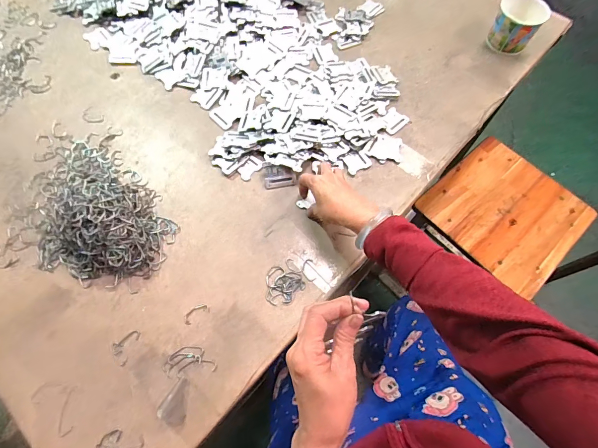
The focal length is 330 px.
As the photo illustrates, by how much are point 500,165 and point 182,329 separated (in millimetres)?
757

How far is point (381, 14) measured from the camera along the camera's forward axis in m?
0.723

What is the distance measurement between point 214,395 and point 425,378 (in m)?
0.350

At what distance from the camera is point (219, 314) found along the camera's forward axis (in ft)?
1.531

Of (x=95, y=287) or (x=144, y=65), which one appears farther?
(x=144, y=65)

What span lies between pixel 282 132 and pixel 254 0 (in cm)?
33.4

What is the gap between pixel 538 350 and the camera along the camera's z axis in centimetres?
26.2

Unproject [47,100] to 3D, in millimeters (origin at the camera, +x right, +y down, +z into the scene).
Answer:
(-463, -228, 634)

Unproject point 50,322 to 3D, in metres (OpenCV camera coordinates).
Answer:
(-0.329, 0.132, 0.457)

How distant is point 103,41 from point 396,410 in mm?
874

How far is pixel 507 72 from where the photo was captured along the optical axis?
25.68 inches

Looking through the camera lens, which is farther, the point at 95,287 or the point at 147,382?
the point at 95,287

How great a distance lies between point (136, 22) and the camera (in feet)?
2.290

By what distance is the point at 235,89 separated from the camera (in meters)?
0.632

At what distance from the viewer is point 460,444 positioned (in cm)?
39.1

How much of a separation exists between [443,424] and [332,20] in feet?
2.522

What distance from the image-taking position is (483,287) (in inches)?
12.29

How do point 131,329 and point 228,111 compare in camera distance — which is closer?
point 131,329

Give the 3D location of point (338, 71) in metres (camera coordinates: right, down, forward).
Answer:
(0.079, -0.300, 0.646)

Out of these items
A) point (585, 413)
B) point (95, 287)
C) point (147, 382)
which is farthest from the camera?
point (95, 287)

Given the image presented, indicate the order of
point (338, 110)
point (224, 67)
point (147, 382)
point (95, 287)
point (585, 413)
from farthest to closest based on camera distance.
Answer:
point (224, 67)
point (338, 110)
point (95, 287)
point (147, 382)
point (585, 413)

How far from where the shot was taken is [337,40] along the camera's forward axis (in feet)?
2.269

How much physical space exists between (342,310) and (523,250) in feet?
1.879
